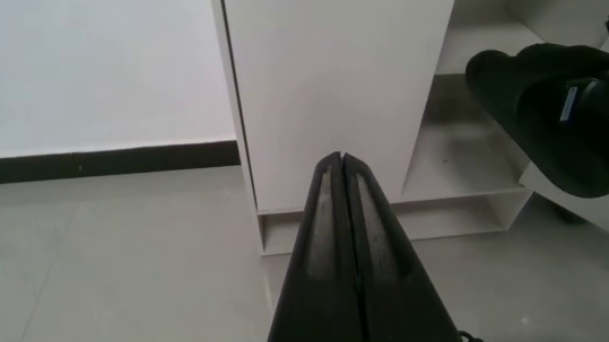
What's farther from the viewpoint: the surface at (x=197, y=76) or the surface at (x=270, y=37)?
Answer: the surface at (x=197, y=76)
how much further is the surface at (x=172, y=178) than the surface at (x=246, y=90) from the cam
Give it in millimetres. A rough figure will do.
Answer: ~327mm
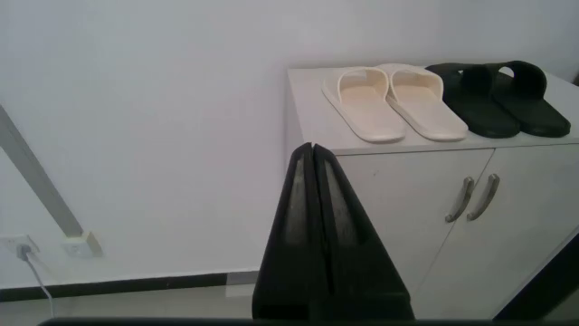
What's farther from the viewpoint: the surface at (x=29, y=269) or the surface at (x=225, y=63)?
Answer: the surface at (x=29, y=269)
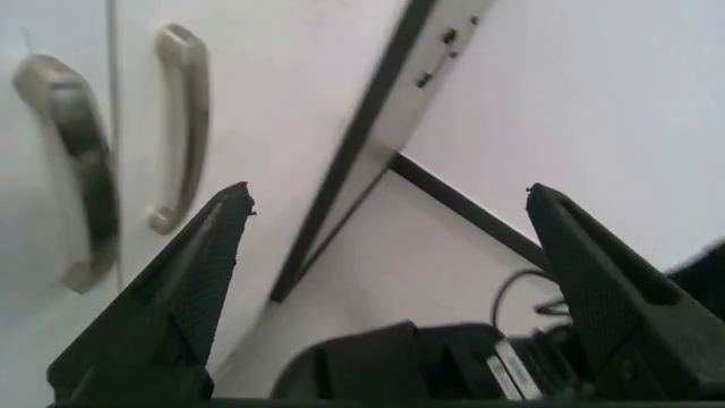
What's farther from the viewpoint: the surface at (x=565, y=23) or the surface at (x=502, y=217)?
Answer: the surface at (x=502, y=217)
